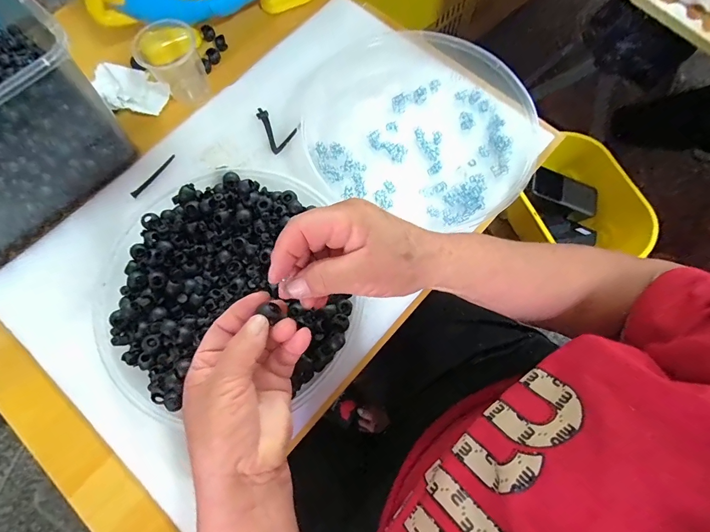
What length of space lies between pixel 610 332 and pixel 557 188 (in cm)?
40.1

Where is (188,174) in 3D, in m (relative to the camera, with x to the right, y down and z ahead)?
(-0.180, -0.100, 0.394)

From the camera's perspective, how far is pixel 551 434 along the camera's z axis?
202 mm

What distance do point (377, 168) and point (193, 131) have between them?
218 mm

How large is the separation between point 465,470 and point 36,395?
0.405 m

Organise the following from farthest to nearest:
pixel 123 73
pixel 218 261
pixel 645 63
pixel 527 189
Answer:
pixel 645 63 > pixel 527 189 > pixel 123 73 > pixel 218 261

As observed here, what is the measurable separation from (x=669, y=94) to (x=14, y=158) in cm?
113.8

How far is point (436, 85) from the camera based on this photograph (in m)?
0.428

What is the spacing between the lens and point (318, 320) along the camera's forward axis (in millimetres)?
306

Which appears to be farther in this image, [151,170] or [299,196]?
[151,170]

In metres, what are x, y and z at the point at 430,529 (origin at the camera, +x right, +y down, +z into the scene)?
(0.042, 0.148, 0.203)

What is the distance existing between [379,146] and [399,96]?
0.075 metres

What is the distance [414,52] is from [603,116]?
2.907 feet

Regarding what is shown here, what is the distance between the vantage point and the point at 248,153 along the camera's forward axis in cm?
40.2

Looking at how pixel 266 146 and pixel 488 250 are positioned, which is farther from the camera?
pixel 266 146

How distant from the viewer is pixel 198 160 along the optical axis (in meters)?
0.402

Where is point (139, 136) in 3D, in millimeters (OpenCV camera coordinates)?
(-265, -159, 446)

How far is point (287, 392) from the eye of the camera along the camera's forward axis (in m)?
0.255

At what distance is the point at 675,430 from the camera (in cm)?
17.1

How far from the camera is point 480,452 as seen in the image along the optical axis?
0.224 m

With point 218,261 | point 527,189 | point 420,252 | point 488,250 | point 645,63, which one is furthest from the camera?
point 645,63

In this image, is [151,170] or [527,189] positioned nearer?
[151,170]

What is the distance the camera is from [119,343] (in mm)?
312
